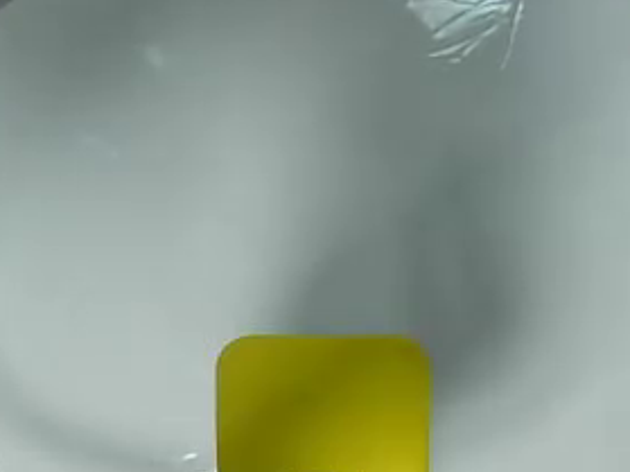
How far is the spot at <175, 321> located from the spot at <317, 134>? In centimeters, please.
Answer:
9.7 cm
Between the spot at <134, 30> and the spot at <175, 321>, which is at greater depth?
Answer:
the spot at <134, 30>
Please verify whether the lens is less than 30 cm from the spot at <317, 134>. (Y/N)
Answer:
Y
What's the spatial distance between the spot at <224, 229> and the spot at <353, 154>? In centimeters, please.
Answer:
6.1 cm
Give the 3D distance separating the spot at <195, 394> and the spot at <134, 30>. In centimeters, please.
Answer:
17.6 cm
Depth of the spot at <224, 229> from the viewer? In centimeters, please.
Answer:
19.1 cm
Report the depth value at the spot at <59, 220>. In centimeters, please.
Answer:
19.2 cm
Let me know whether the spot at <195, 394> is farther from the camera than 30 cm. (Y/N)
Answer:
N
